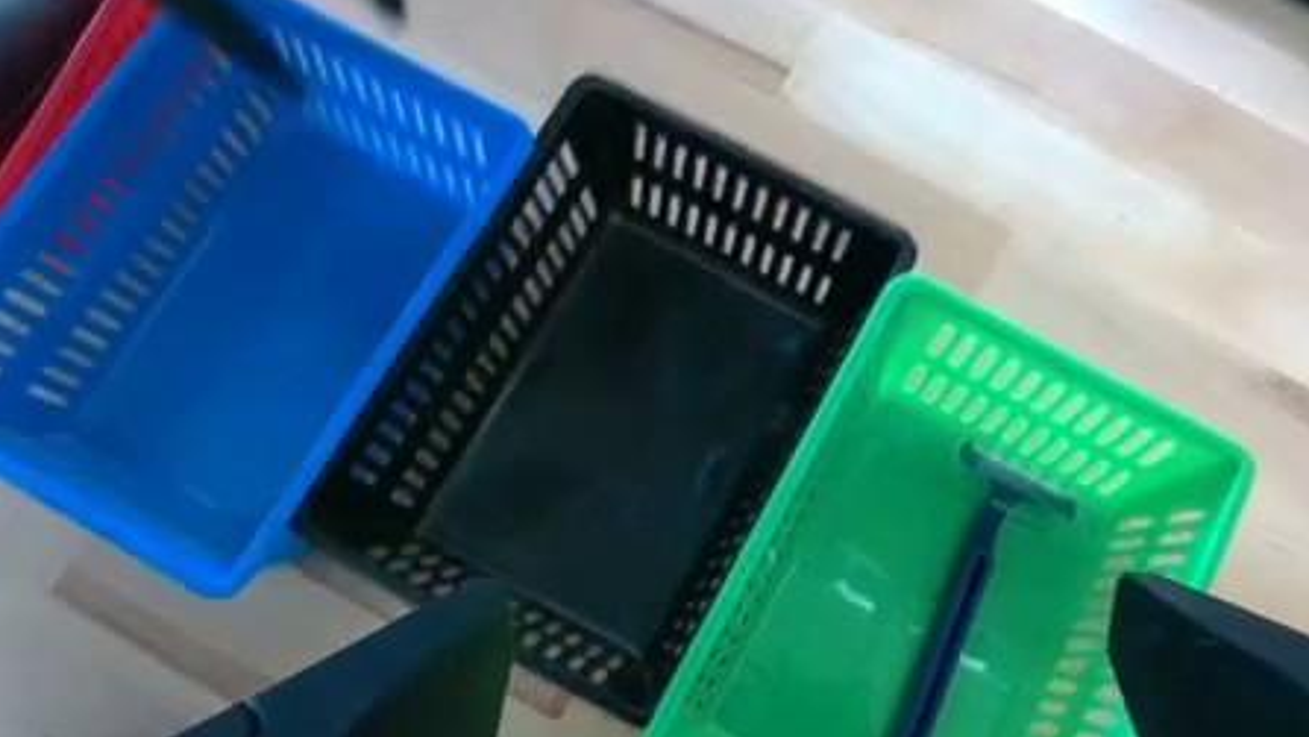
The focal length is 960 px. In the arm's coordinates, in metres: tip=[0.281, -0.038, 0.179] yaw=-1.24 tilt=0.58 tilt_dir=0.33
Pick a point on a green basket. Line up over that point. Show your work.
Green basket: at (770, 726)
Spot straight below the gripper: (780, 664)
Error right in the picture ≈ -0.003 m
Error up in the picture ≈ -0.019 m
Picture right, in the arm's axes = (cos(yaw), sin(yaw)) = (cos(-1.24), sin(-1.24)) = (0.325, -0.946)
Picture up, in the arm's axes = (-sin(yaw), cos(yaw)) = (0.946, 0.325)
Move = error right × picture right + error up × picture up = -0.003 × (0.325, -0.946) + (-0.019) × (0.946, 0.325) = (-0.019, -0.003) m
Target = tip + move = (0.281, -0.038) + (-0.019, -0.003) = (0.262, -0.041) m
Distance to move = √((-0.019)² + (-0.003)²) = 0.019 m
Lined up already (within 0.02 m)? 0.019 < 0.02, so yes
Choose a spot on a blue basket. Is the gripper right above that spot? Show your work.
Blue basket: at (145, 353)
Spot straight below the gripper: (780, 664)
Error right in the picture ≈ -0.204 m
Error up in the picture ≈ 0.098 m
Picture right, in the arm's axes = (cos(yaw), sin(yaw)) = (cos(-1.24), sin(-1.24)) = (0.325, -0.946)
Picture up, in the arm's axes = (-sin(yaw), cos(yaw)) = (0.946, 0.325)
Move = error right × picture right + error up × picture up = -0.204 × (0.325, -0.946) + 0.098 × (0.946, 0.325) = (0.026, 0.225) m
Target = tip + move = (0.281, -0.038) + (0.026, 0.225) = (0.307, 0.187) m
Distance to move = √(0.026² + 0.225²) = 0.226 m
Lined up (within 0.02 m)? 0.226 ≥ 0.02, so no
